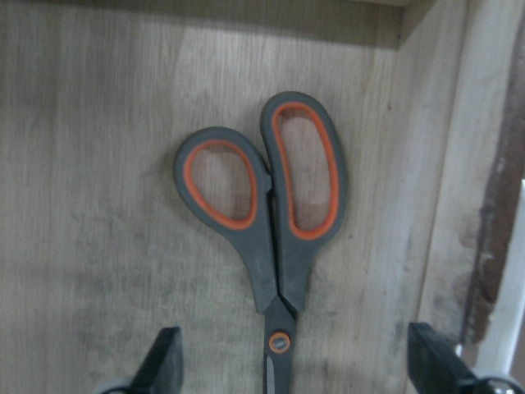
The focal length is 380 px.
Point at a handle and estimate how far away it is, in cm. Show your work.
Position in the image: (298, 244)
Endpoints: (276, 203), (345, 195)
Span in the image = sqrt((345 - 276)**2 + (203 - 195)**2) = 69 px
Real span ~ 3.4 cm
Depth = focal length * real span / span in the image = 380 * 3.4 / 69 = 18.7 cm
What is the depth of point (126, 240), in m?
0.18
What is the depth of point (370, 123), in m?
0.18
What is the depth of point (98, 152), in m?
0.17
